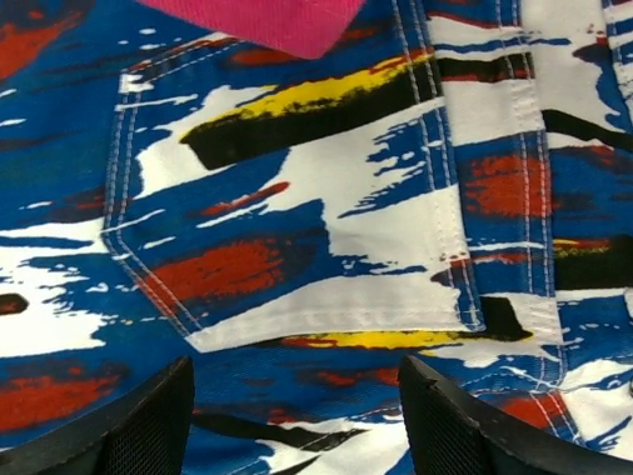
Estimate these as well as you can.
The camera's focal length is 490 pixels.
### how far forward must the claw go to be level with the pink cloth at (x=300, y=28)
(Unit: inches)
2.7

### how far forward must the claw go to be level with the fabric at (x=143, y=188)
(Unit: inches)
3.8

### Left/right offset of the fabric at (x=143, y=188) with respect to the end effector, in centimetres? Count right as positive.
-6.6

